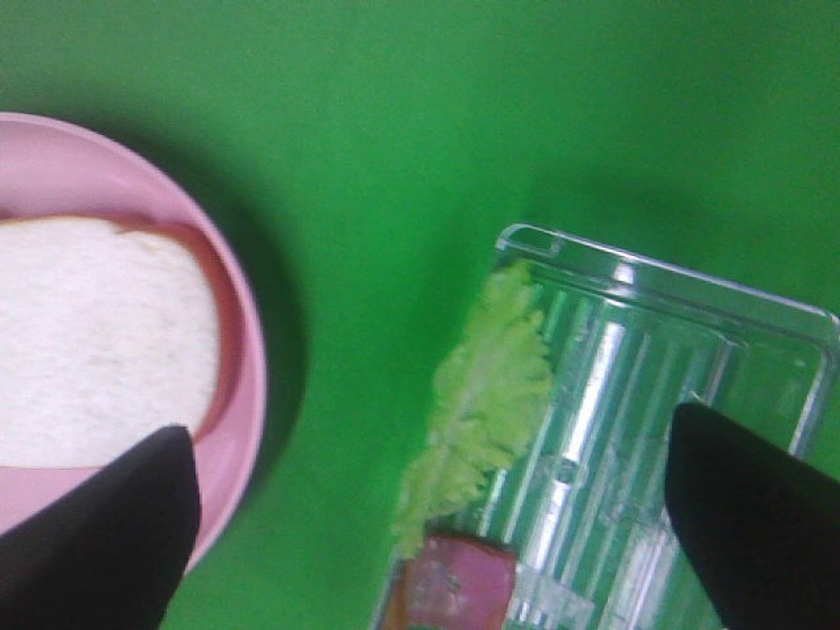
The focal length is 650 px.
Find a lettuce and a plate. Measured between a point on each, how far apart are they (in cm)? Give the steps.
Lettuce: pixel (491, 386), depth ≈ 27.4 cm
Plate: pixel (59, 167), depth ≈ 26.6 cm
Offset across the image ≈ 19.6 cm
Depth offset = 27.4 − 26.6 = 0.8 cm
Distance = √(offset across the image² + depth offset²) = √(19.6² + 0.8²) = 19.6 cm
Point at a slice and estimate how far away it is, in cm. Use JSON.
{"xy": [118, 311], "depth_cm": 25.4}
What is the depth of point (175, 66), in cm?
27.5
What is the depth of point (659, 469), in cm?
29.4
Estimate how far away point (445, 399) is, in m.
0.270
